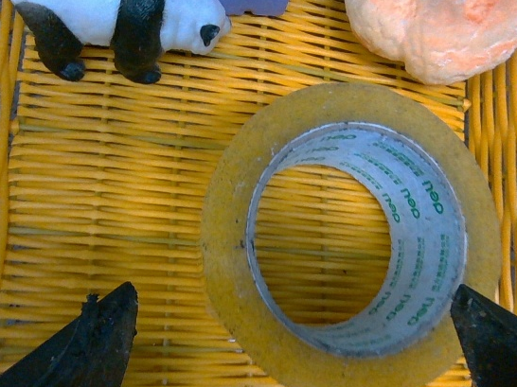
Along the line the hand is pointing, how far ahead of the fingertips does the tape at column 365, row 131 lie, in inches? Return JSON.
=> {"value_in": 2.1}
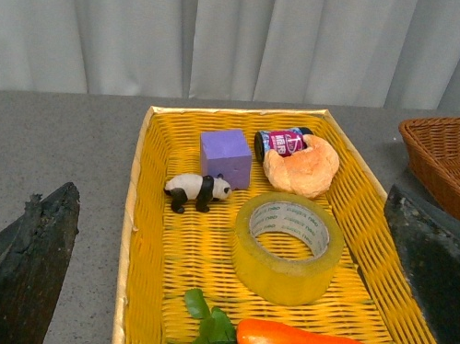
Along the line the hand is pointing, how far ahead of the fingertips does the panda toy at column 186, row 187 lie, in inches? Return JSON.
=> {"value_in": 10.5}
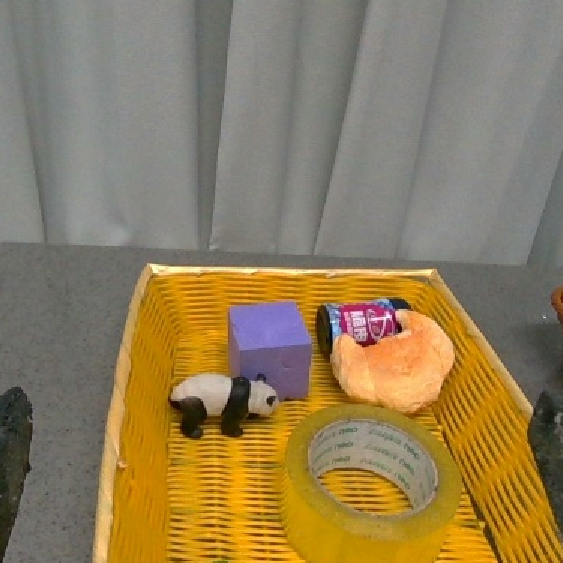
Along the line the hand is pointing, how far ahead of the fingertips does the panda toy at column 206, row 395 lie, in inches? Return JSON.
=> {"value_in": 10.5}
